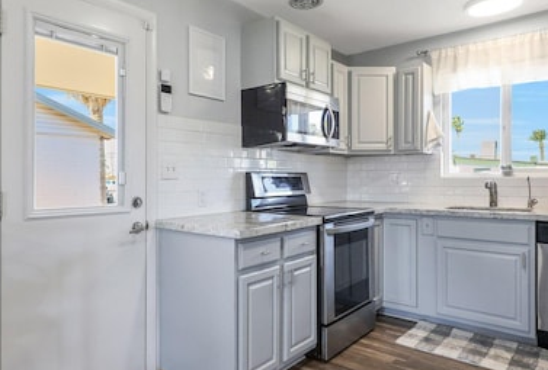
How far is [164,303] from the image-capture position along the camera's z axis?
7.80ft

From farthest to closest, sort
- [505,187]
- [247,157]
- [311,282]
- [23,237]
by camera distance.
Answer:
[505,187] → [247,157] → [311,282] → [23,237]

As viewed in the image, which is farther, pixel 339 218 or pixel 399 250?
pixel 399 250

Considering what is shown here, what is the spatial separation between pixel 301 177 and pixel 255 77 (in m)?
1.02

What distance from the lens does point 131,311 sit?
2.26 metres

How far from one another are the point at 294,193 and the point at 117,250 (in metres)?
1.67

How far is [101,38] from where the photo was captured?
2099mm

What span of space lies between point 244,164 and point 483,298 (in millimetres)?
1996

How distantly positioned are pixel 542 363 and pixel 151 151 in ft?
9.14

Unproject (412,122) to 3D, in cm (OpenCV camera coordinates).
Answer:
(121, -57, 389)

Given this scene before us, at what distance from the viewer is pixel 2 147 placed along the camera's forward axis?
1680 millimetres

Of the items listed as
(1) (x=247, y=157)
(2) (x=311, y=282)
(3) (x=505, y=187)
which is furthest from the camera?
(3) (x=505, y=187)

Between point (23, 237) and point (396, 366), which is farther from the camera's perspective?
point (396, 366)

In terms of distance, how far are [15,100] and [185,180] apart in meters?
1.10

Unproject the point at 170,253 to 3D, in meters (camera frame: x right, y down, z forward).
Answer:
(-0.62, 0.40, 2.34)

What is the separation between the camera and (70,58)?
6.47 ft

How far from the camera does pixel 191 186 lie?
2.62 m

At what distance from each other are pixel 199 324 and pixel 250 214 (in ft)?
2.90

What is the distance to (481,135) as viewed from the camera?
3882mm

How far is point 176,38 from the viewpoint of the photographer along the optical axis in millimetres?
2540

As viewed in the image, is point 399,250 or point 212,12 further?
point 399,250

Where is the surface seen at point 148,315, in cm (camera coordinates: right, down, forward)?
(-75, 78, 235)

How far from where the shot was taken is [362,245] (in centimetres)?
323
